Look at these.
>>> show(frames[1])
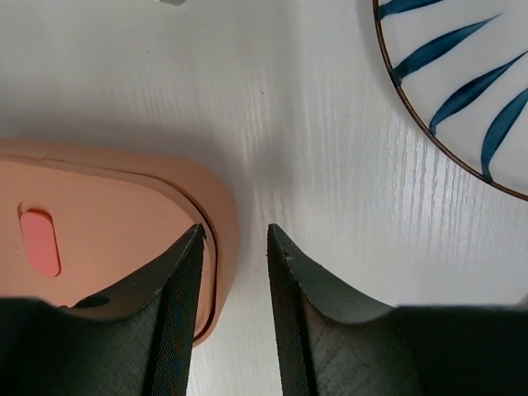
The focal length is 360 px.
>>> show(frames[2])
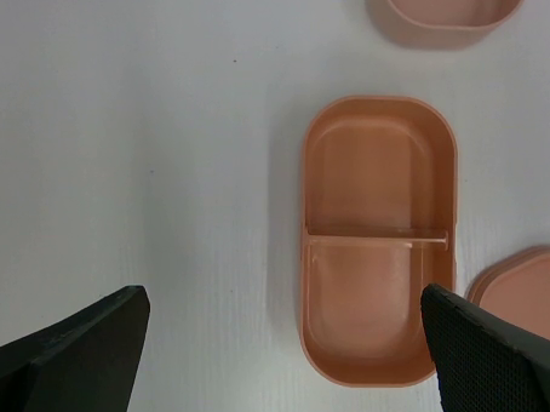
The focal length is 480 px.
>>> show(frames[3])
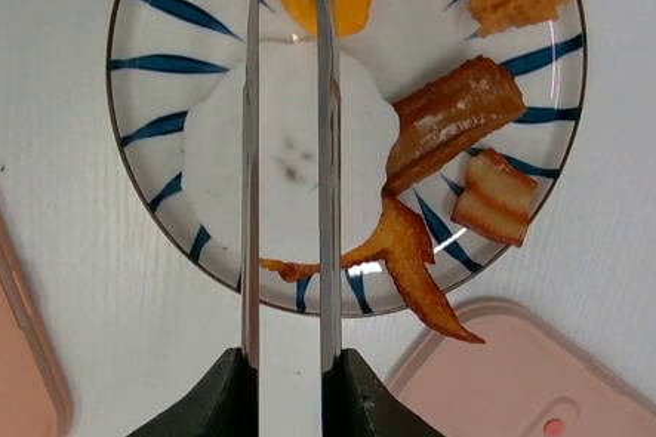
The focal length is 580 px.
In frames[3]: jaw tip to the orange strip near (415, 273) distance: 4.8 in.
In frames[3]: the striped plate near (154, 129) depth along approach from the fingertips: 5.0 in.
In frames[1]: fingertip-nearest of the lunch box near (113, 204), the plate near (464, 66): The lunch box.
